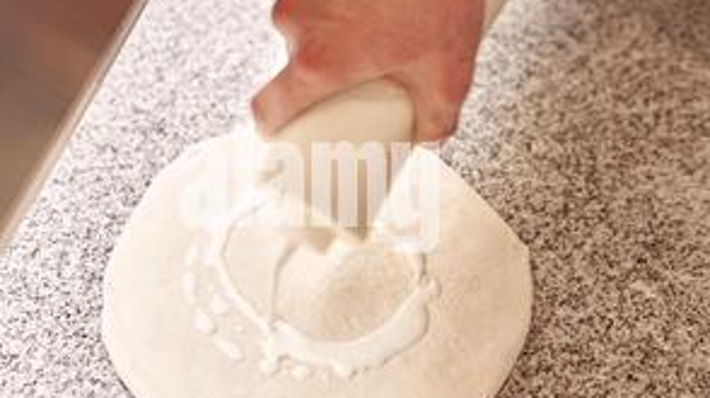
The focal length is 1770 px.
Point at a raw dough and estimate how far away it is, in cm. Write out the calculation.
Pixel: (315, 302)
Edge pixels: (107, 307), (522, 336)
Apparent span = √((522 - 107)² + (336 - 307)²) = 416 px
Real span ≈ 26.0 cm
Depth = focal length · real span / apparent span = 1770 · 26.0 / 416 = 110.6 cm
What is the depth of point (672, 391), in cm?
106.8
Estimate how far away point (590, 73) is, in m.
1.262
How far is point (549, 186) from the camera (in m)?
1.189
